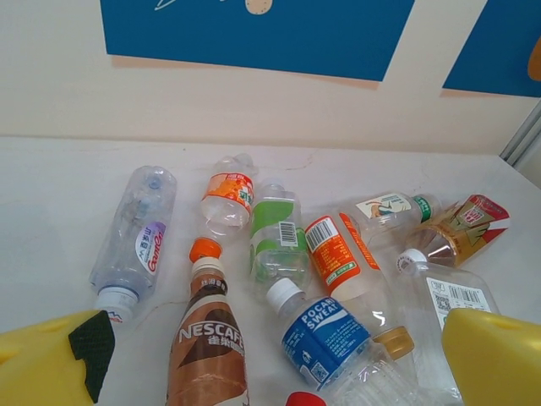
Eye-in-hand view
(1) Should the TCP slide left or right to align with the brown Nescafe bottle @ (x=207, y=347)?
1) left 2) right
Solution: 1
(2) How far forward until the jaws are level with the brown Nescafe bottle @ (x=207, y=347)?
1) 4.6 centimeters 2) 20.3 centimeters 3) 9.6 centimeters 4) 42.8 centimeters
Solution: 3
(3) Up or down, and how much, to bring the fingers in line with the blue Pocari Sweat bottle @ (x=325, y=335) in the wrist camera picture?
1) 13.1 centimeters up 2) 13.1 centimeters down
Solution: 2
(4) Along the tool's pointing axis, how far past the tip is the green-labelled bottle @ (x=276, y=237)?
1) 21.4 centimeters 2) 37.3 centimeters
Solution: 1
(5) How far apart are the jaw tips and the orange-labelled bottle @ (x=228, y=199)?
1) 75.0 centimeters 2) 46.1 centimeters 3) 122.0 centimeters 4) 28.4 centimeters
Solution: 4
